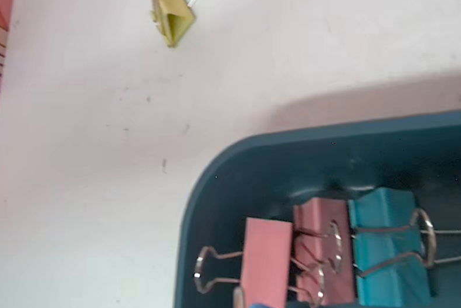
width of the blue clip at pixel (382, 208) ... 3.4 cm
